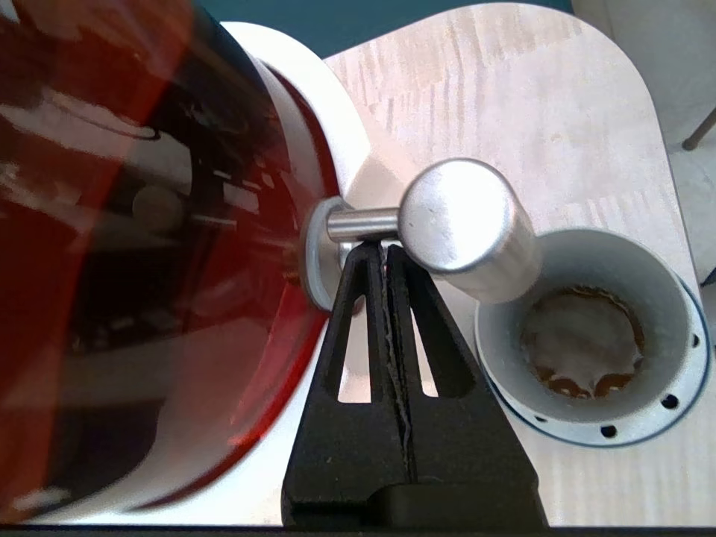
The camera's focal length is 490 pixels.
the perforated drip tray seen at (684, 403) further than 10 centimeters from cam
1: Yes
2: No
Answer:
1
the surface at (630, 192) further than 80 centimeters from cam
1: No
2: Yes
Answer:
1
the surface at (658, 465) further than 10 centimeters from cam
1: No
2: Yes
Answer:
2
